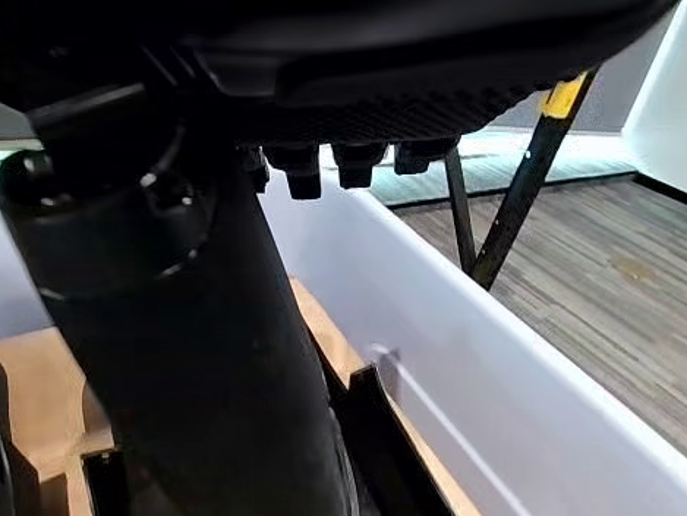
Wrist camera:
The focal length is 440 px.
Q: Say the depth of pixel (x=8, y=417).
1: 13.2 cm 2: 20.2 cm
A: 2: 20.2 cm
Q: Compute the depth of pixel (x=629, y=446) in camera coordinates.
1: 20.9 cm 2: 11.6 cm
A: 1: 20.9 cm
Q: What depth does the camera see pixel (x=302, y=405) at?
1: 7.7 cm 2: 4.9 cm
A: 1: 7.7 cm
